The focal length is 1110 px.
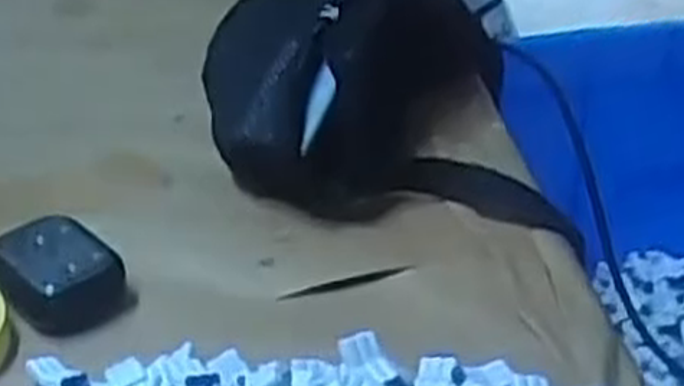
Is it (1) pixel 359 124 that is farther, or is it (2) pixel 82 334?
(1) pixel 359 124

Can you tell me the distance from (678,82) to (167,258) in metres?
0.545

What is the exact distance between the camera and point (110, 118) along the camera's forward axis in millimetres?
769

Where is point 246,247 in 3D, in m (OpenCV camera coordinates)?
(-0.052, 0.029, 0.602)

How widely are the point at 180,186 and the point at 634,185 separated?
47.8 centimetres

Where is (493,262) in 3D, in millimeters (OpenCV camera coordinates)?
(78, 36, 589)

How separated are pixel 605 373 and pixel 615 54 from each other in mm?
459

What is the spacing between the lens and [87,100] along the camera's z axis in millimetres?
806

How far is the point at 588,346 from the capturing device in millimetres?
526

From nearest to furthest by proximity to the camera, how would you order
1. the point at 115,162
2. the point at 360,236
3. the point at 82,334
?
the point at 82,334
the point at 360,236
the point at 115,162

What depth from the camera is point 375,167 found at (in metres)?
0.654

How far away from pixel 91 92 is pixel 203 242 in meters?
0.257

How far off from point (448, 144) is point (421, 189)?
2.60 inches

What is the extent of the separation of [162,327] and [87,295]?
4.2 centimetres

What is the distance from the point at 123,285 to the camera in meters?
0.566

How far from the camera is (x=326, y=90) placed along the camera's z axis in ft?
2.086

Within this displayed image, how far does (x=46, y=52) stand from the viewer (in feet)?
3.007

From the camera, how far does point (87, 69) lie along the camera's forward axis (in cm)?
87.6

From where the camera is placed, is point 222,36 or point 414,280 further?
point 222,36

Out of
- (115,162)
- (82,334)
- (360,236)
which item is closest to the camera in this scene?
(82,334)

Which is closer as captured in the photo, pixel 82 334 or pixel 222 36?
pixel 82 334

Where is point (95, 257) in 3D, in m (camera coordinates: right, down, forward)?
(-0.127, 0.033, 0.566)

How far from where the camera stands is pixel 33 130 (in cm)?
75.3
